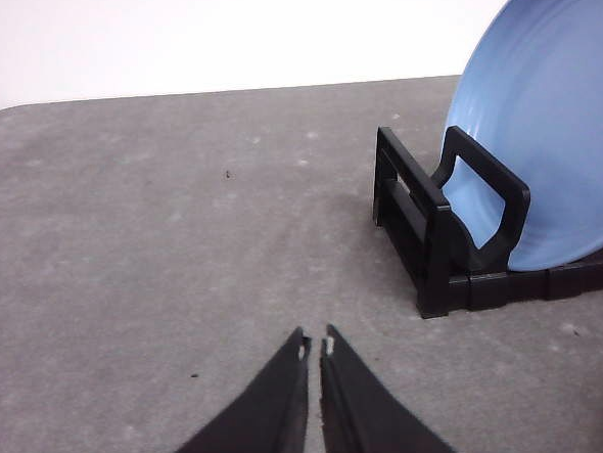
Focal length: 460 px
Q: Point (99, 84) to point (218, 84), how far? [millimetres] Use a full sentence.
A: The distance of point (99, 84) from point (218, 84) is about 167 millimetres.
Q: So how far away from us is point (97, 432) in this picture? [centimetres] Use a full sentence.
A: In this image, the depth of point (97, 432) is roughly 23.3 centimetres.
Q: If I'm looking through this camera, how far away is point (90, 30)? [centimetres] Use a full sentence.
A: The estimated depth of point (90, 30) from the camera is 64.1 centimetres.
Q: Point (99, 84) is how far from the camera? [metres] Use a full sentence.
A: Point (99, 84) is at a depth of 0.679 metres.
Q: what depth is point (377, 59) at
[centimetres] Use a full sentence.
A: From the lens, point (377, 59) is about 69.2 centimetres away.
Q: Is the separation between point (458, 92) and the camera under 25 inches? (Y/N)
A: Y
